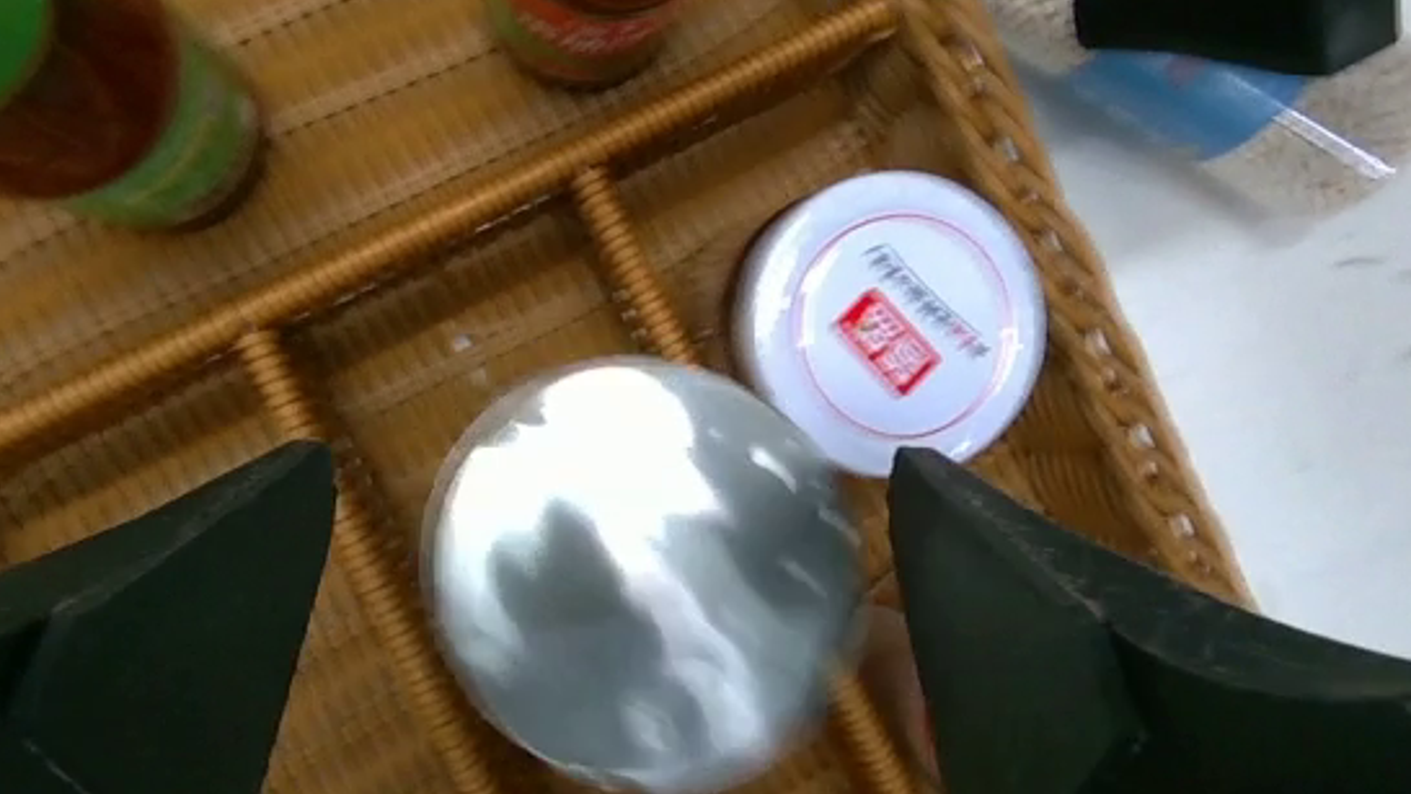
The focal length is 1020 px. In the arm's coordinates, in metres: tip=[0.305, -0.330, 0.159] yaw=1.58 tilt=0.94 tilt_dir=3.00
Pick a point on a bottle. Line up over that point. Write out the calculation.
Bottle: pixel (9, 53)
Going straight down, the gripper lands at: (605, 467)
Error right in the picture: about -0.083 m
Error up in the picture: about 0.058 m
Picture right, in the arm's axes = (cos(yaw), sin(yaw)) = (cos(1.58), sin(1.58)) = (-0.009, 1.000)
Picture up, in the arm's axes = (-sin(yaw), cos(yaw)) = (-1.000, -0.009)
Move = error right * picture right + error up * picture up = -0.083 * (-0.009, 1.000) + 0.058 * (-1.000, -0.009) = (-0.057, -0.084) m
New position = tip + move = (0.305, -0.330) + (-0.057, -0.084) = (0.248, -0.414) m
Distance to move = sqrt((-0.057)^2 + (-0.084)^2) = 0.102 m
Lined up before the move (within 0.02 m)? 0.102 >= 0.02, so no
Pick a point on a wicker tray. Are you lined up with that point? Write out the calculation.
Wicker tray: pixel (458, 228)
Going straight down, the gripper lands at: (605, 467)
Error right in the picture: about -0.021 m
Error up in the picture: about 0.048 m
Picture right, in the arm's axes = (cos(yaw), sin(yaw)) = (cos(1.58), sin(1.58)) = (-0.009, 1.000)
Picture up, in the arm's axes = (-sin(yaw), cos(yaw)) = (-1.000, -0.009)
Move = error right * picture right + error up * picture up = -0.021 * (-0.009, 1.000) + 0.048 * (-1.000, -0.009) = (-0.048, -0.021) m
New position = tip + move = (0.305, -0.330) + (-0.048, -0.021) = (0.257, -0.351) m
Distance to move = sqrt((-0.048)^2 + (-0.021)^2) = 0.052 m
Lined up (within 0.02 m)? 0.052 >= 0.02, so no
